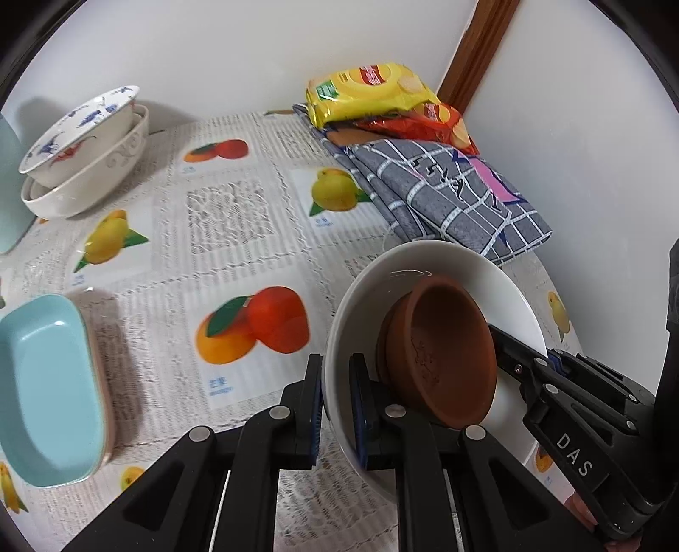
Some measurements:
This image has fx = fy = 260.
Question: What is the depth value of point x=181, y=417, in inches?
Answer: 5.6 inches from the camera.

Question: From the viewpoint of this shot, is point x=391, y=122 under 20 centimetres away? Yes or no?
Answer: no

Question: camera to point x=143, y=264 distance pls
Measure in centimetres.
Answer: Its depth is about 18.0 centimetres.

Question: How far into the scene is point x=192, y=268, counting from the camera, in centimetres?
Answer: I'd estimate 19.2 centimetres.

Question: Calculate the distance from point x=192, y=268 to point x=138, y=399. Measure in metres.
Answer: Approximately 0.114 metres.

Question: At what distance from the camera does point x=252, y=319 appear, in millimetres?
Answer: About 183 millimetres from the camera.

